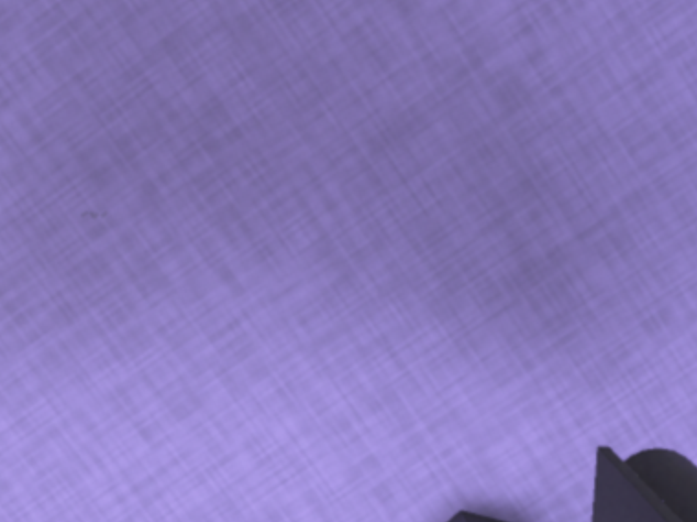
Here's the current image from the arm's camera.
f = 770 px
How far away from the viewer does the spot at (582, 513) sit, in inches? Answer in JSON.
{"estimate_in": 6.5}
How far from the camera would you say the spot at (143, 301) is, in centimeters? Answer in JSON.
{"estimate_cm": 14.8}
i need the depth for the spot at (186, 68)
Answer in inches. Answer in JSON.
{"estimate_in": 5.5}
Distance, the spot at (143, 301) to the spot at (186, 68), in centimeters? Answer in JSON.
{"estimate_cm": 4.5}
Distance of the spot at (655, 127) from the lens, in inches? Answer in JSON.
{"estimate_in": 5.9}
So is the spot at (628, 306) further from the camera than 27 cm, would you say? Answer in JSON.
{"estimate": false}
